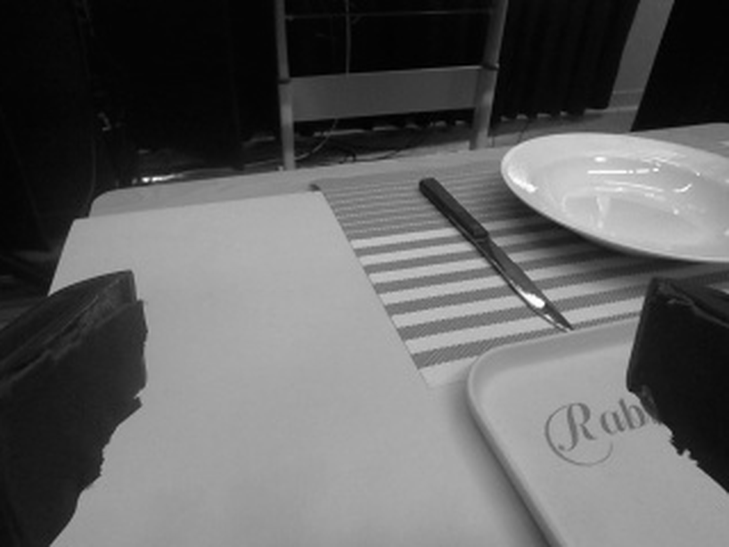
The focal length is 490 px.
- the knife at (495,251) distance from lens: 358 mm
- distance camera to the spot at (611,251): 368 mm
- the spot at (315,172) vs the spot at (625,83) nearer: the spot at (315,172)
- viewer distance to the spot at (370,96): 1778 mm
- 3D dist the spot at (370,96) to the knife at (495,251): 1551 mm
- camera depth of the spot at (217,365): 265 mm
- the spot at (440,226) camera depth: 392 mm
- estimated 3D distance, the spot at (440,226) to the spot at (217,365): 208 mm
